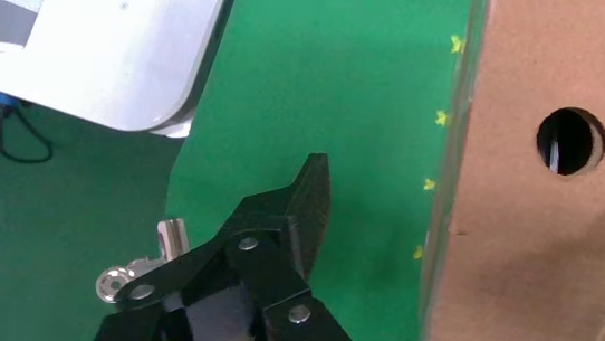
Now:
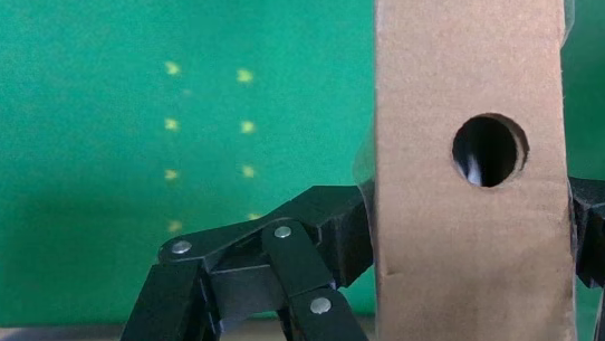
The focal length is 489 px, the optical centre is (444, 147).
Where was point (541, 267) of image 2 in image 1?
moved
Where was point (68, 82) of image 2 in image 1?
[331, 41]
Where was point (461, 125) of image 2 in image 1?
moved
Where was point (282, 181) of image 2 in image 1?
hidden
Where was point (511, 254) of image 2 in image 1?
moved
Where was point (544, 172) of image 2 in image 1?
moved
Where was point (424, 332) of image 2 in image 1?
moved
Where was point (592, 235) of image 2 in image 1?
on the gripper
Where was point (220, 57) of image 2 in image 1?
hidden
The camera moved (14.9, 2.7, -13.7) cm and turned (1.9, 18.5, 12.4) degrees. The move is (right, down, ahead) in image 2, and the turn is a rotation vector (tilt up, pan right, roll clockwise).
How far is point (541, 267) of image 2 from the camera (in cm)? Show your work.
In image 1: it moved, so can't triangulate
Depth by eye ≈ 12.5 cm
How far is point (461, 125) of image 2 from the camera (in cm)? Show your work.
In image 1: it moved, so can't triangulate
Depth by eye ≈ 12.4 cm
